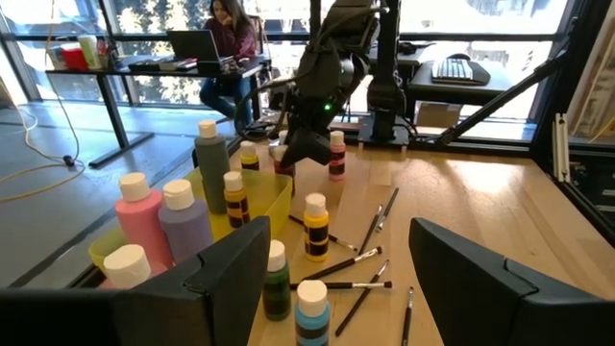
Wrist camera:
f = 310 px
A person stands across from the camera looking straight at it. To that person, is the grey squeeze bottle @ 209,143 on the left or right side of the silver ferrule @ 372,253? Right
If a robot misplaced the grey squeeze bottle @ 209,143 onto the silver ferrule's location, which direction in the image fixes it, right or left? Left
